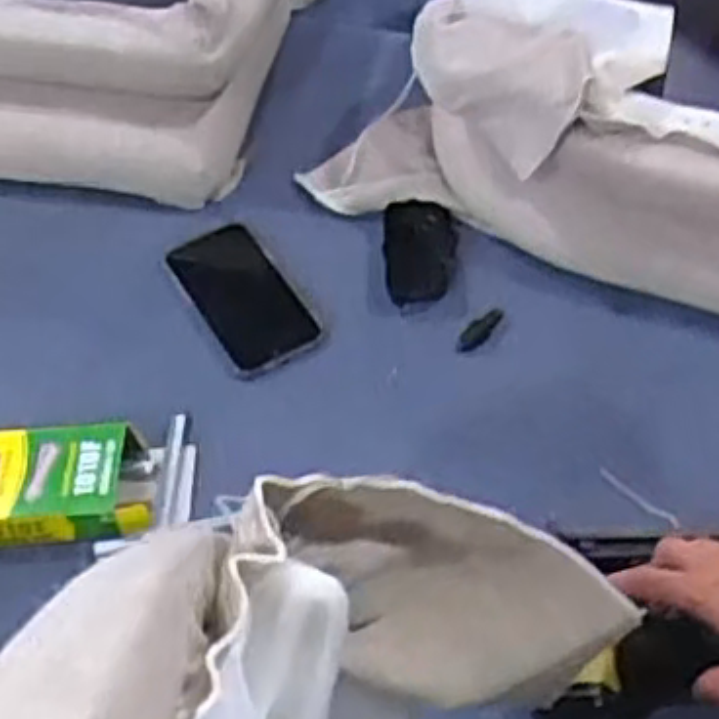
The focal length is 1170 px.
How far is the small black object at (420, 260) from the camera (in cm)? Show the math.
Opposite edges: (417, 201), (417, 306)
Actual size ≈ 9.0 cm
Apparent size = 306 - 201 = 105 px
Depth = focal length × actual size / apparent size = 1170 × 9.0 / 105 = 100.3 cm
